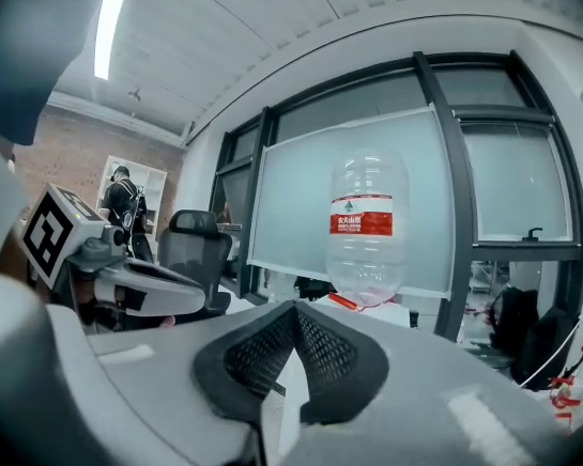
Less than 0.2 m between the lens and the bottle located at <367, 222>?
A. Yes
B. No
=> B. No
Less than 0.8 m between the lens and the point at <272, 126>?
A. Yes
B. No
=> B. No
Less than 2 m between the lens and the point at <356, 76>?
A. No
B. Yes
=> B. Yes
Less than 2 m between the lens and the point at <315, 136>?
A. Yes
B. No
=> A. Yes
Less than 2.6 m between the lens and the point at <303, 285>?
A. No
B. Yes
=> B. Yes
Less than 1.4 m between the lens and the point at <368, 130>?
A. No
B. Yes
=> B. Yes
